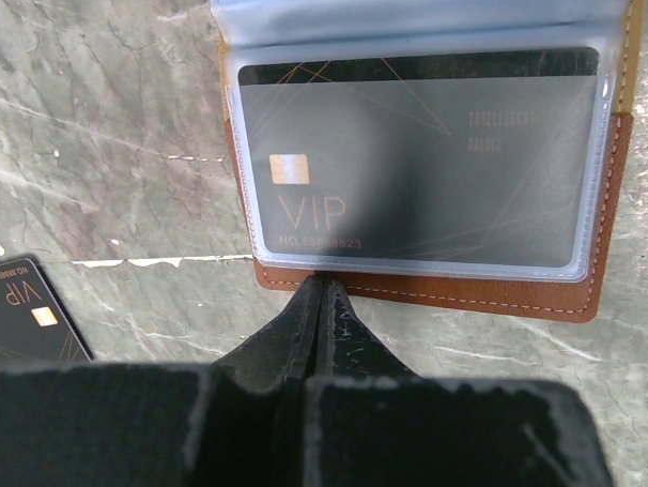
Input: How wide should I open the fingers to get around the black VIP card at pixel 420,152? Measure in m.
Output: 0.05
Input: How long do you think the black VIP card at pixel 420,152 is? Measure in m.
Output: 0.09
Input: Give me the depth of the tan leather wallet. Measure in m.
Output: 0.13
